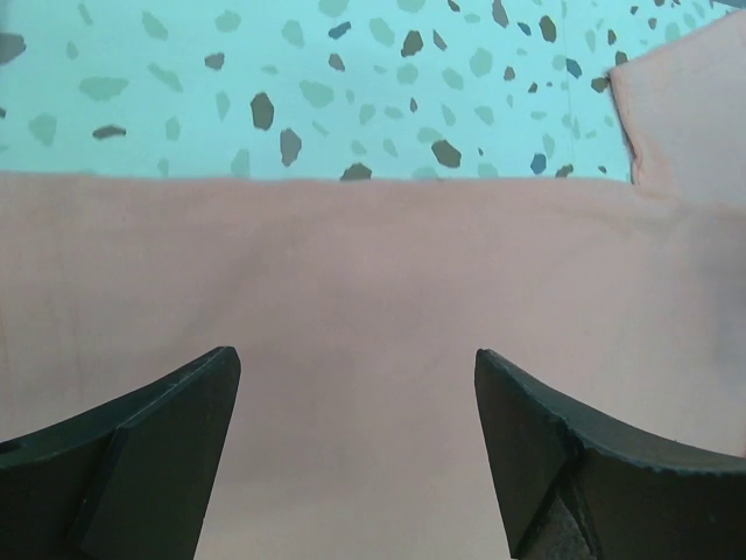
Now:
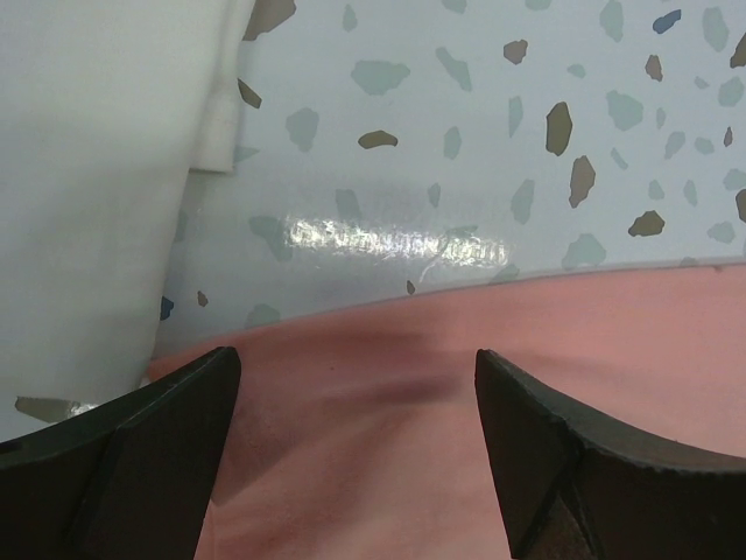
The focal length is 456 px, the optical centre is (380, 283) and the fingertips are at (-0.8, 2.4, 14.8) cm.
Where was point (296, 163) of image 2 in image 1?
[42, 154]
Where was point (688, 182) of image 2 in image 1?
[385, 140]
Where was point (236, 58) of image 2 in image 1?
out of view
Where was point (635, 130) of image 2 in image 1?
[330, 106]
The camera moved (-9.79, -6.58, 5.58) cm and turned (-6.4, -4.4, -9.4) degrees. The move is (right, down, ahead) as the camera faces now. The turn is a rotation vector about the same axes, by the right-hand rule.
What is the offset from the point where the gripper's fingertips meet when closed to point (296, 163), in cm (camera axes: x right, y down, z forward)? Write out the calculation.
Same point in image 1: (42, 154)
Lens distortion: small
Corrected for the turn = (42, 154) rotated by (6.4, 4.4, 9.4) degrees = (109, 54)
Shift in x = 109 - 296 = -187 px
Pixels from centre = 109 - 380 = -271 px
Depth = (focal length * move right - pixels from centre * move ahead) / shift = (456 * (-9.79) - (-271) * 5.58) / (-187) = (-4464.24 - (-1512.18)) / (-187) = -2952.06 / (-187) = 15.8 cm
Right of the camera = (x - centre x) * depth / focal length = (296 - 380) * 15.8 / 456 = -2.9 cm
Down from the camera = (y - centre y) * depth / focal length = (163 - 283) * 15.8 / 456 = -4.2 cm
Offset = (right, down, depth) - fingertips = (-2.9, -4.2, 15.8) - (-0.8, 2.4, 14.8) = (-2.1, -6.6, 1.0) cm
Between the fingers? no
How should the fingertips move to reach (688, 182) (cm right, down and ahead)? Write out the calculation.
Same point in image 1: (385, 140)
Lens distortion: small
Corrected for the turn = (385, 140) rotated by (6.4, 4.4, 9.4) degrees = (450, 87)
Shift in x = 450 - 688 = -238 px
Pixels from centre = 450 - 380 = 70 px
Depth = (focal length * move right - pixels from centre * move ahead) / shift = (456 * (-9.79) - 70 * 5.58) / (-238) = (-4464.24 - 390.6) / (-238) = -4854.84 / (-238) = 20.4 cm
Right of the camera ≈ 14.0 cm
Down from the camera ≈ -4.6 cm
Offset = (right, down, depth) - fingertips = (14.0, -4.6, 20.4) - (-0.8, 2.4, 14.8) = (14.8, -7.0, 5.6) cm
Between the fingers? no
